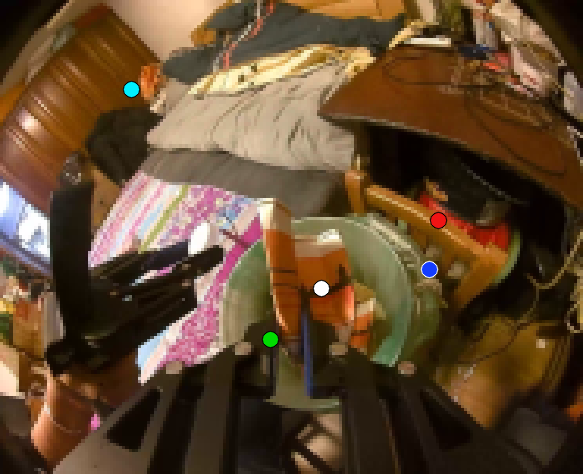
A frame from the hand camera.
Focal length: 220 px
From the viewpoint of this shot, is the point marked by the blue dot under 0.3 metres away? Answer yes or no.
yes

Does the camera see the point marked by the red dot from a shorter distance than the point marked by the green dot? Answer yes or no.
no

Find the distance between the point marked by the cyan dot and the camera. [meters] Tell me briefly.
About 1.342 metres.

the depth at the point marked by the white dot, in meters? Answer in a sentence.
I'd estimate 0.134 metres.

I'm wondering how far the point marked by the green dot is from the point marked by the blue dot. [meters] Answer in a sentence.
They're about 0.220 metres apart.

